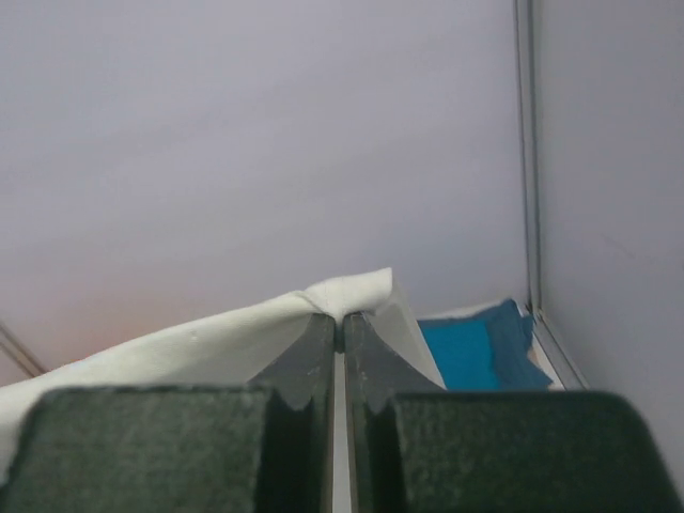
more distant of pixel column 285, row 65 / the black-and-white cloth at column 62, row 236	no black-and-white cloth visible
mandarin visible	NO
